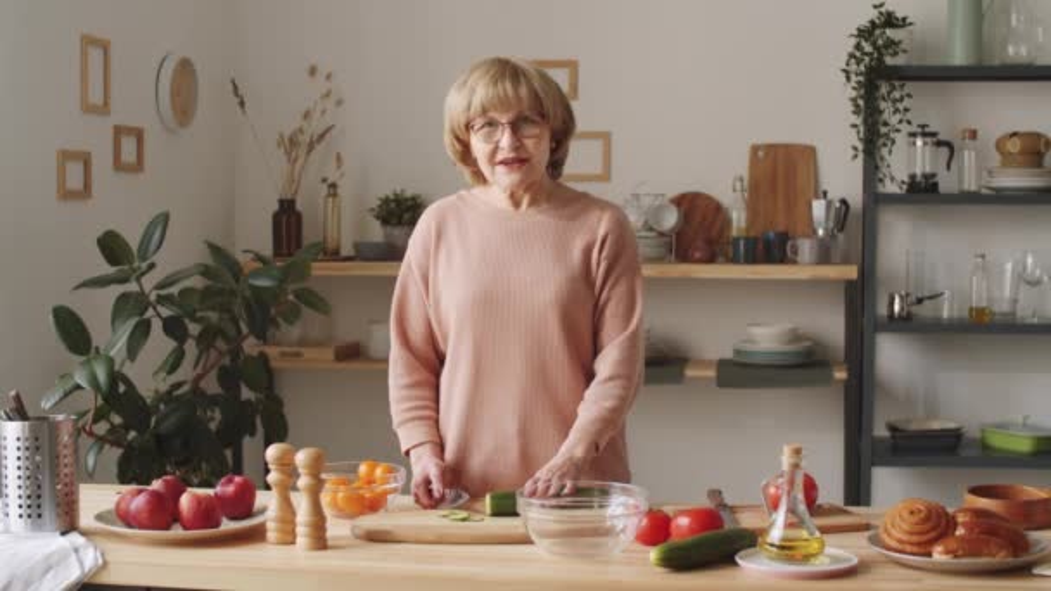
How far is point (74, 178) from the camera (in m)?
3.951
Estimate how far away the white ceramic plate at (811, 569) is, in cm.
191.6
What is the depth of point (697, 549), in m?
1.945
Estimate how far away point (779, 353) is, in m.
4.504
